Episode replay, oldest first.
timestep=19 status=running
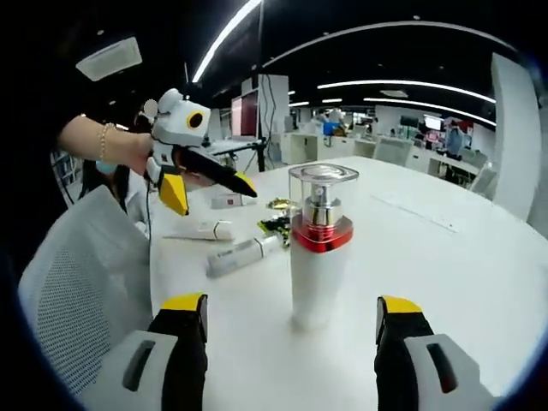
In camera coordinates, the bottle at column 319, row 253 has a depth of 11 cm.
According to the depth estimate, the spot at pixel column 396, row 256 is 26 cm from the camera.
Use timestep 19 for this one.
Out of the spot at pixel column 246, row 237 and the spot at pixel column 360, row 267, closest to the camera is the spot at pixel column 360, row 267.
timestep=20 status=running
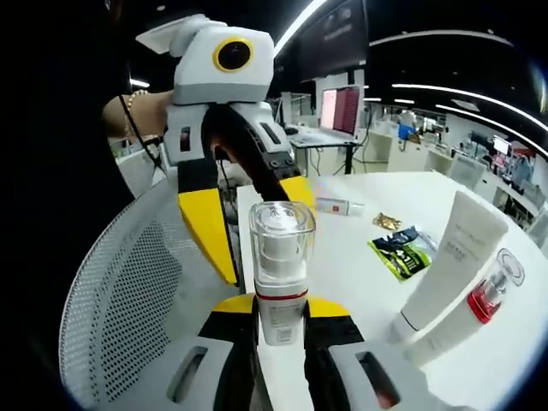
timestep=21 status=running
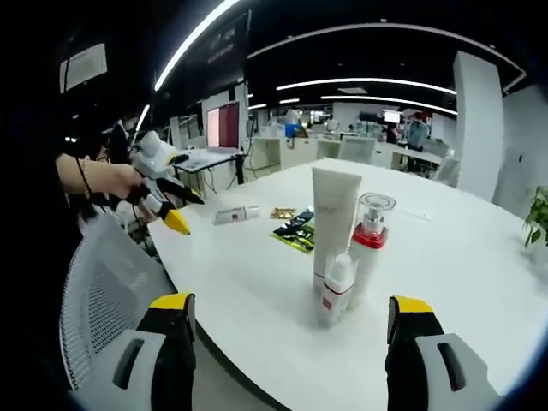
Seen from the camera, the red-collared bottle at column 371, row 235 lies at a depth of 18 cm.
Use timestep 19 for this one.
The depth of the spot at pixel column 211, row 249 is 31 cm.
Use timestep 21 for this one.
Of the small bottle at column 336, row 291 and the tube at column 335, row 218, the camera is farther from the tube.
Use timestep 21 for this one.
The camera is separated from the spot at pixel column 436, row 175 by 130 cm.
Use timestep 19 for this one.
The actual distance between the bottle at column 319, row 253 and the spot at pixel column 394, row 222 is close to 34 cm.
